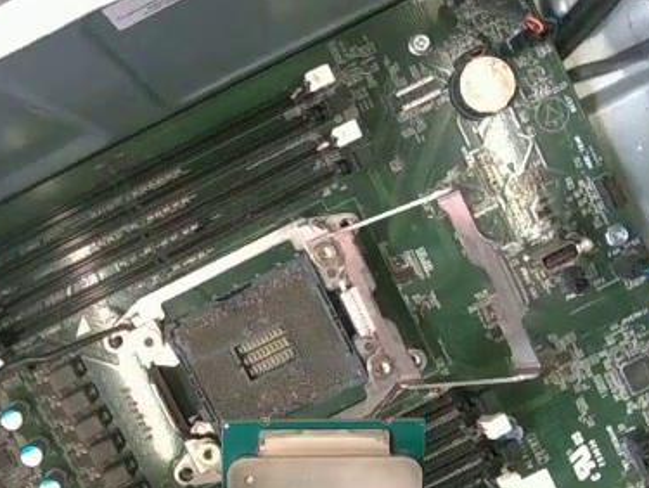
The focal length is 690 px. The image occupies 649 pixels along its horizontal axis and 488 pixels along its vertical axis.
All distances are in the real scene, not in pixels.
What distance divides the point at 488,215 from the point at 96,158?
14.5 centimetres

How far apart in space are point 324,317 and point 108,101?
10.8 centimetres

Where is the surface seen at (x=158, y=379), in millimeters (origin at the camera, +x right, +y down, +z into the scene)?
(-61, 50, 247)

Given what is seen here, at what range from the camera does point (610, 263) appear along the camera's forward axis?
0.261m

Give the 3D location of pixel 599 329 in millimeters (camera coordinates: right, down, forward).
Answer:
(103, 32, 262)

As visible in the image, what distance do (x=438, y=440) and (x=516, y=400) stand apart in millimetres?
34

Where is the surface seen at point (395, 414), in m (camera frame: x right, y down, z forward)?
(0.026, 0.064, 0.256)

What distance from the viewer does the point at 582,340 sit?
0.262 meters

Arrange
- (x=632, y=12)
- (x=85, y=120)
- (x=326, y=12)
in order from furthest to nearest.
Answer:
(x=632, y=12) → (x=326, y=12) → (x=85, y=120)

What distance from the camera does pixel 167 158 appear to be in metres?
0.243

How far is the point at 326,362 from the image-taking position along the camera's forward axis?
25.1cm

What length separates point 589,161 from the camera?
0.848ft

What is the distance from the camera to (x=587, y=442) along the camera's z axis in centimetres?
26.4

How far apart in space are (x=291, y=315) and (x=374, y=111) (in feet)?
0.263

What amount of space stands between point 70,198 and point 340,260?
100 millimetres

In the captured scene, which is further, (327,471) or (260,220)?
(260,220)

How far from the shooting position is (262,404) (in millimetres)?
250

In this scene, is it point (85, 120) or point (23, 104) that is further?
point (85, 120)

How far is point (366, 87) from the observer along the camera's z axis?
250 mm

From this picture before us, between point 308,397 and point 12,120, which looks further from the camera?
point 308,397

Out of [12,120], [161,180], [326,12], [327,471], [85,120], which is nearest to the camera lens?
[327,471]

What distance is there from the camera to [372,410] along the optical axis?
25.4 centimetres

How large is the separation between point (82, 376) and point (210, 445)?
5.4 cm
